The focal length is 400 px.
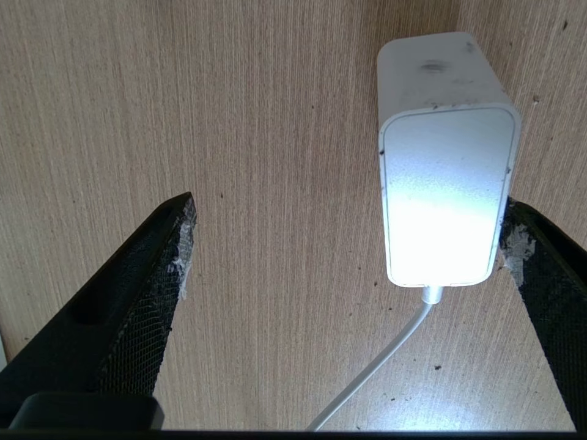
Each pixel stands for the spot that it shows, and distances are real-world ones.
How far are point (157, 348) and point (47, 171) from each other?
124mm

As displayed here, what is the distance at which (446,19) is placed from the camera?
120 millimetres

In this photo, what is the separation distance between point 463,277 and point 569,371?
3.3cm

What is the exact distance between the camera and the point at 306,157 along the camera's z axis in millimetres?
146

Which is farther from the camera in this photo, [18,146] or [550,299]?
[18,146]

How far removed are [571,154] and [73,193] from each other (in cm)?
19.4

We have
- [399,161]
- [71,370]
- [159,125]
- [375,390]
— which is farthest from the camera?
[375,390]

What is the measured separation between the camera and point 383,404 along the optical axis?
0.187 meters

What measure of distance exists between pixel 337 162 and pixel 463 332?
9.1 centimetres

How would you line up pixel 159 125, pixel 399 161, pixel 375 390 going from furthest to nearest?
1. pixel 375 390
2. pixel 159 125
3. pixel 399 161

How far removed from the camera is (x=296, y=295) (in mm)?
171

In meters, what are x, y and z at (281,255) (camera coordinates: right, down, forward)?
(-0.005, 0.015, 0.165)

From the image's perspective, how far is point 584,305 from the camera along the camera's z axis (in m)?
0.074

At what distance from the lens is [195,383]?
0.687 feet

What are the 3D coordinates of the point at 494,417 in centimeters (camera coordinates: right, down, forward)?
(9.4, 9.3, 17.8)

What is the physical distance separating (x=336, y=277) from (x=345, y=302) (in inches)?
0.50

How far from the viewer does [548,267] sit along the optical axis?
8.5cm

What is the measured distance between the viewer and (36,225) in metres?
0.187

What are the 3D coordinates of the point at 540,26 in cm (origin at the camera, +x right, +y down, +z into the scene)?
(7.4, -5.8, 11.5)

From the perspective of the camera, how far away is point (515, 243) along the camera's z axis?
0.101 metres

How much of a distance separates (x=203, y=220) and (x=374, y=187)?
0.233 ft

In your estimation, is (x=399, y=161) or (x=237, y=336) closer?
(x=399, y=161)

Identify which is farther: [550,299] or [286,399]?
[286,399]
